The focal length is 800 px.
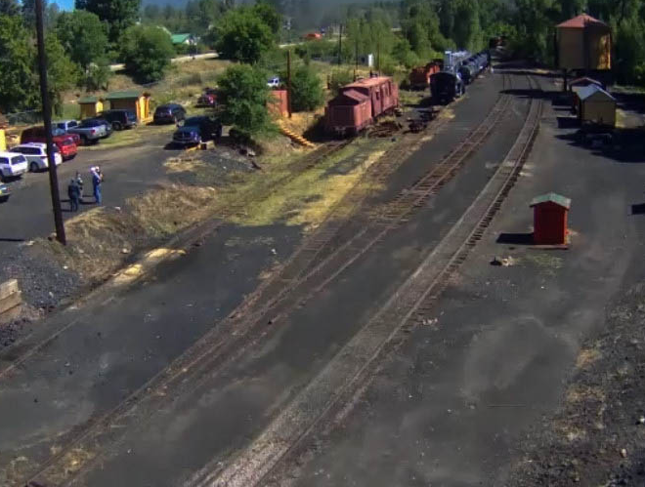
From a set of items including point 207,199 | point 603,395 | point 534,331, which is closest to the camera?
point 603,395

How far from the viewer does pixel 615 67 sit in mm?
71593

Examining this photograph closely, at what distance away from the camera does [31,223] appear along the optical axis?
83.9 ft

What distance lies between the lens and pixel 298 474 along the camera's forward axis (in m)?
12.1

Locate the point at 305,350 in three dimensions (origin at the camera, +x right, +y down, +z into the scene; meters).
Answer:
(-0.35, 2.23, 16.70)

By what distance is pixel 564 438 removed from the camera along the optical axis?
12.7 m

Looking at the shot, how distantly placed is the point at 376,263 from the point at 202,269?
4.85 metres

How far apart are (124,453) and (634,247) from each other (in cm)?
1573

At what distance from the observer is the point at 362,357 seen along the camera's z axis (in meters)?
16.1

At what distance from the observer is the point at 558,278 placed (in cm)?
2036

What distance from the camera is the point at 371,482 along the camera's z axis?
11783 mm

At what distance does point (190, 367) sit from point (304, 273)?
6110 millimetres

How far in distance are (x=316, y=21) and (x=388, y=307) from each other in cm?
3183

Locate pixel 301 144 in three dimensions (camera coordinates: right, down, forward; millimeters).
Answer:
(-1087, -5116, 41433)

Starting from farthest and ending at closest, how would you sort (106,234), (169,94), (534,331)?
(169,94) → (106,234) → (534,331)

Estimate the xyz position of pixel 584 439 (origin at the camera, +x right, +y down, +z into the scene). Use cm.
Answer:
(414, 310, 1262)

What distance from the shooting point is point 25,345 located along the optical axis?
1775 cm

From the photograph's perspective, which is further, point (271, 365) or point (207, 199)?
point (207, 199)

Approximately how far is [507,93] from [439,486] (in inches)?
2141

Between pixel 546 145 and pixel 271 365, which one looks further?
pixel 546 145

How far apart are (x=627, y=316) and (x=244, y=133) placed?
2447cm

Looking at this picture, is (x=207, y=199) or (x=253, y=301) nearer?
(x=253, y=301)

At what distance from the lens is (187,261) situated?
23.3 metres
